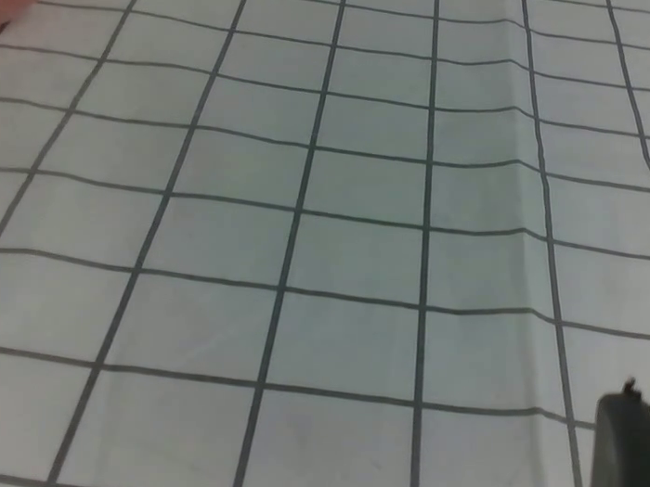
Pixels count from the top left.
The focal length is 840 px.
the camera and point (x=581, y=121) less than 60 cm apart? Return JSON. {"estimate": true}
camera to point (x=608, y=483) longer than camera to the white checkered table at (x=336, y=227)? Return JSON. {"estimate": false}
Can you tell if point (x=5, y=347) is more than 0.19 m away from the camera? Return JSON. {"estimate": true}
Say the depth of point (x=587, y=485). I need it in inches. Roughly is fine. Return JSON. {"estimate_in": 9}
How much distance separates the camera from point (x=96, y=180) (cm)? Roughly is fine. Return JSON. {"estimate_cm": 32}
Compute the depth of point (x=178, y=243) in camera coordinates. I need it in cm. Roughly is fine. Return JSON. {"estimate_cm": 30}
